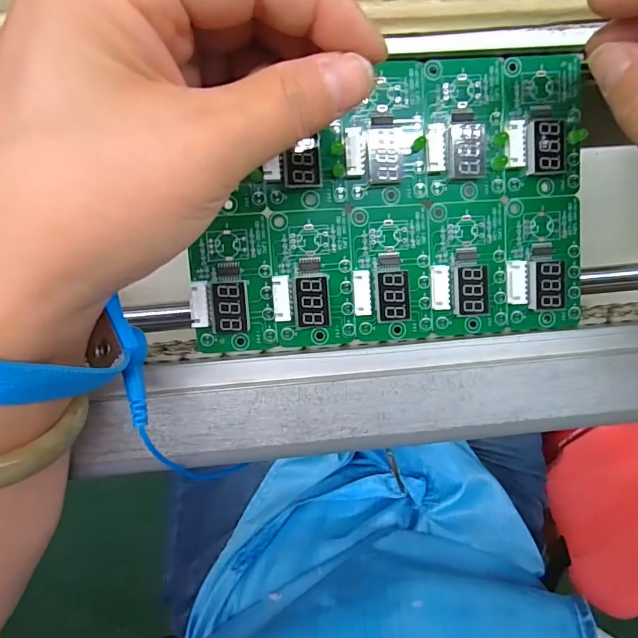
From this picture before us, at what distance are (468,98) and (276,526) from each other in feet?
1.054

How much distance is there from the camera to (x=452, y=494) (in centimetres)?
33.2

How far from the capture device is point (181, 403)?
199 mm

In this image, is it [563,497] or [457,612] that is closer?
[457,612]

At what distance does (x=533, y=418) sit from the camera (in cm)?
20.1

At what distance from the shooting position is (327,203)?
0.197 m

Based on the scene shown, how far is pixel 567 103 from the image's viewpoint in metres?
0.190

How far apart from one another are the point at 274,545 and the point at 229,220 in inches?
10.11

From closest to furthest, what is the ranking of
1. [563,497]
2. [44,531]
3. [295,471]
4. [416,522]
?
[44,531] → [416,522] → [295,471] → [563,497]

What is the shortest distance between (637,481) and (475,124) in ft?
2.014

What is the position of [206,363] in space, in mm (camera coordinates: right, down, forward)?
(-52, 20, 209)

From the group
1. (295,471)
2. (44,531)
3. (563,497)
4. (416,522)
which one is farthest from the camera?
(563,497)

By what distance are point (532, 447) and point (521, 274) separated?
0.268m

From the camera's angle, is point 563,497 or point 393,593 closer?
point 393,593

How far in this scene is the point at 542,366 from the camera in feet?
0.648

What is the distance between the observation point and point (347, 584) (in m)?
0.223

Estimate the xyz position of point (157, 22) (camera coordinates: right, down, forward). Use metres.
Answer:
(-0.038, -0.071, 0.105)

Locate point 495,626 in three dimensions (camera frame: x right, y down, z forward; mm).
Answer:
(81, 139, 200)

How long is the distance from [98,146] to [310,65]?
61 mm

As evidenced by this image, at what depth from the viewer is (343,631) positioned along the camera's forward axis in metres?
0.188

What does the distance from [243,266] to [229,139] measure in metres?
0.094

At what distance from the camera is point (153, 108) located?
0.102 metres

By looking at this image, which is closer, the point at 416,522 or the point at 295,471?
the point at 416,522
